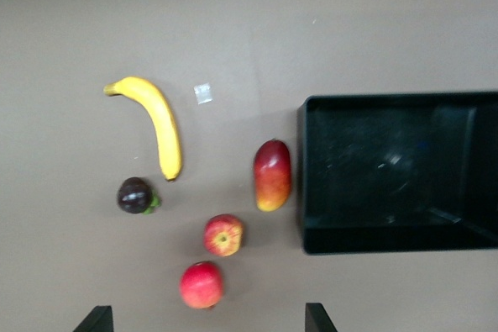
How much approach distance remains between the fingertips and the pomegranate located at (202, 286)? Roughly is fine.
It's 38 centimetres.
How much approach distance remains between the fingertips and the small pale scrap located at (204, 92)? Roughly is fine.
It's 41 centimetres.
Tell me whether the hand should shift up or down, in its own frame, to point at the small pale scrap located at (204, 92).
Shift up.
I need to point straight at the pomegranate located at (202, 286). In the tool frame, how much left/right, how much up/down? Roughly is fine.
The gripper should go 4 centimetres to the left and 14 centimetres down.
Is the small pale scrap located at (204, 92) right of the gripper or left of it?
From what I can see, left.
